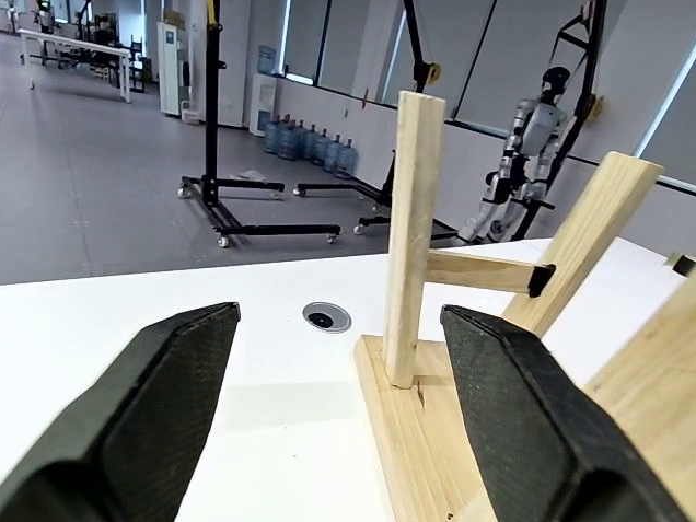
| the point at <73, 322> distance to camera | 28.9cm |
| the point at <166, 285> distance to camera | 36.6cm |
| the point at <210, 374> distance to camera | 8.0cm |
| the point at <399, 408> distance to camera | 24.3cm |
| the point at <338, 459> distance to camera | 22.7cm |
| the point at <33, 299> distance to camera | 30.1cm |
